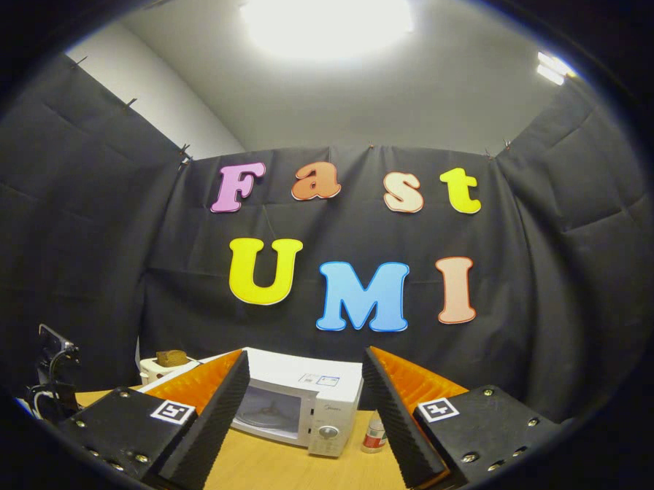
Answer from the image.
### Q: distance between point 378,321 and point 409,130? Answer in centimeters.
208.7 centimeters

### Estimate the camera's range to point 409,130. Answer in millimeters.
1987 millimeters

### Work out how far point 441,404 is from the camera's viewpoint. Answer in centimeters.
6.3 centimeters

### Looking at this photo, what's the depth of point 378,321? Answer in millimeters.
822 millimeters

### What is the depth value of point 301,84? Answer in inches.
63.3 inches

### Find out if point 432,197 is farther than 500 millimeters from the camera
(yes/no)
yes

